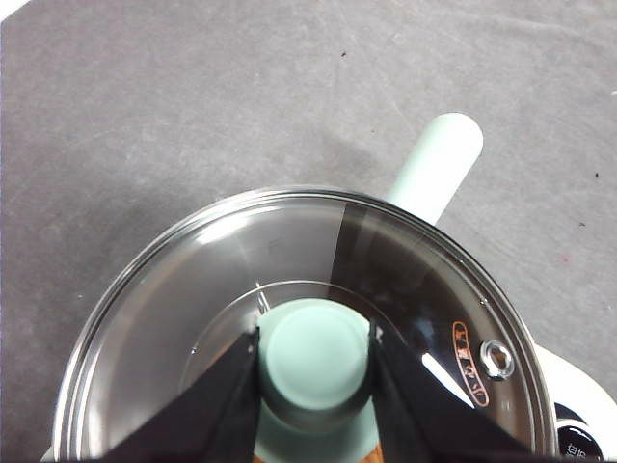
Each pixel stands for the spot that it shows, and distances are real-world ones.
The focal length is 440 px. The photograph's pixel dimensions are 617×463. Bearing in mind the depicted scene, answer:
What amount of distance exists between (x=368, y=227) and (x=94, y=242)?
227 millimetres

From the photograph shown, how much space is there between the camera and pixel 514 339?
0.156 metres

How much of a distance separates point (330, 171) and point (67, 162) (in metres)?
0.206

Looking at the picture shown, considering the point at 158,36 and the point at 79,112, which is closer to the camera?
the point at 79,112

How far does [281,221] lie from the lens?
0.588ft

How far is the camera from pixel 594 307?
318 mm

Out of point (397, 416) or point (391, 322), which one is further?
point (391, 322)

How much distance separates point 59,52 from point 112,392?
1.188 ft

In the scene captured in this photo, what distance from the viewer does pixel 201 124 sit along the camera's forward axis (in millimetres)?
368

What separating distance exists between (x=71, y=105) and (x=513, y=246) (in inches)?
14.77

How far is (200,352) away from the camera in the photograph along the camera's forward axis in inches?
6.89

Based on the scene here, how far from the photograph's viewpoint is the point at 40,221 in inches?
12.66

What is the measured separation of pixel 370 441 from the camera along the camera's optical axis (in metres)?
0.114

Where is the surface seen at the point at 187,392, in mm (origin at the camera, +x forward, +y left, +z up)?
(86, 25, -31)

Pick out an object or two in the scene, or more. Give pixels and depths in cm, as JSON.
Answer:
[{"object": "lid knob", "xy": [313, 352], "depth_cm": 10.8}]

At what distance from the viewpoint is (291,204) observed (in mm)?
180

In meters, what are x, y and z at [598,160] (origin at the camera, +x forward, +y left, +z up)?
(0.374, -0.240, 0.061)

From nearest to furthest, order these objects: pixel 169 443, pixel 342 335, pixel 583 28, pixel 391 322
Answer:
1. pixel 169 443
2. pixel 342 335
3. pixel 391 322
4. pixel 583 28
